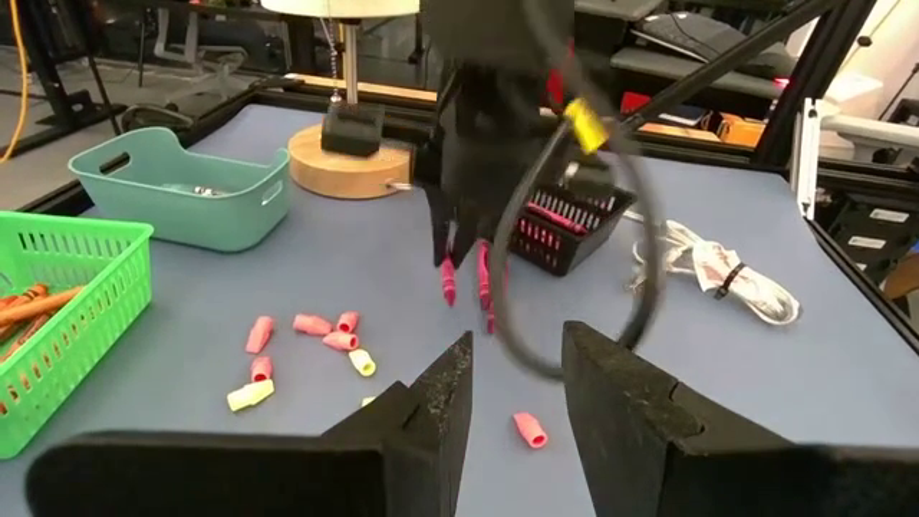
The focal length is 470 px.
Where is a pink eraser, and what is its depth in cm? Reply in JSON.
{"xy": [534, 437], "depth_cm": 26.3}
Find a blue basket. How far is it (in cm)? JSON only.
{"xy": [216, 221], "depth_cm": 36.0}
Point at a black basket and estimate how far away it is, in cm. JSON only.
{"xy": [547, 243], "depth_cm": 38.2}
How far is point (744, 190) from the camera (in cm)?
58.4
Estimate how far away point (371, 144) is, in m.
0.272
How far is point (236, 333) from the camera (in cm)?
31.5
